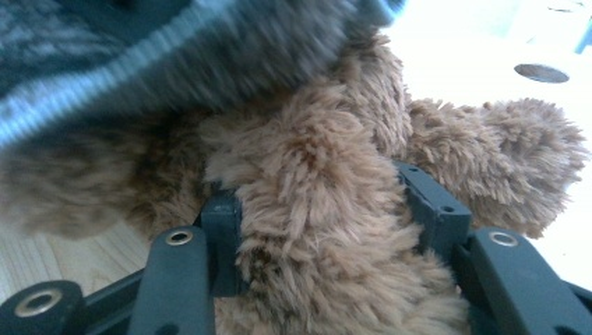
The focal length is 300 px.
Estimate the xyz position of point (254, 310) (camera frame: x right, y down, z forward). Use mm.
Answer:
(-9, 33, 70)

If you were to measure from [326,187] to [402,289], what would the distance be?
0.028 meters

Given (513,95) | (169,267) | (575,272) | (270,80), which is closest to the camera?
(169,267)

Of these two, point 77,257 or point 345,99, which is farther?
point 77,257

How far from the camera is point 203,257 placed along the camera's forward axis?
6.0 cm

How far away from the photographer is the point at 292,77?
8.0cm

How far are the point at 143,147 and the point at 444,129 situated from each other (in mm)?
94

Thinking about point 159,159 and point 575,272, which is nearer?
point 159,159

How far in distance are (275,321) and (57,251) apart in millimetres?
159

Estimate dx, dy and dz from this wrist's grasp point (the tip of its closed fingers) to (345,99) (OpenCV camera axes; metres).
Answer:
(0.005, -0.025, -0.030)

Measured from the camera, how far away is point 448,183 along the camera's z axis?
97 mm

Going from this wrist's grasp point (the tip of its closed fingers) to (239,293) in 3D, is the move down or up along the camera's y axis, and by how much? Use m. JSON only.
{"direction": "down", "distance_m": 0.024}

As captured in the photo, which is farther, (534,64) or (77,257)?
(534,64)

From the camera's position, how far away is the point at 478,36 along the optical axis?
0.407 metres

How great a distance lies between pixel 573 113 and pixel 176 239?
0.338 metres

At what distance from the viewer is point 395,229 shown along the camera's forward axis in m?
0.075

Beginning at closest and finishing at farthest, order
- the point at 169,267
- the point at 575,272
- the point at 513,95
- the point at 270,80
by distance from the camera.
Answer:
the point at 169,267 → the point at 270,80 → the point at 575,272 → the point at 513,95

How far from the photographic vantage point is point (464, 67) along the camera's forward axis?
0.335m

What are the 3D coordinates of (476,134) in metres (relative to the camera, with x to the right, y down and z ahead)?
(0.058, -0.010, 0.096)

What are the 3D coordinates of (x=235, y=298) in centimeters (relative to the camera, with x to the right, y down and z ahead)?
(-1.4, 3.1, 7.3)

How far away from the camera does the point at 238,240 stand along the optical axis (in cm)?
7.1

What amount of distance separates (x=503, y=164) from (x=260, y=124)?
76 mm

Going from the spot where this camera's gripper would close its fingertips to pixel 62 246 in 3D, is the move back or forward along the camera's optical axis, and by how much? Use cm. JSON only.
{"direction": "forward", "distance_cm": 5.5}

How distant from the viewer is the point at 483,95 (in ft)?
0.943

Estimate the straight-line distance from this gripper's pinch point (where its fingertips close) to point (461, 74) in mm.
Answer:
288

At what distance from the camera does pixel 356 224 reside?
0.236 feet
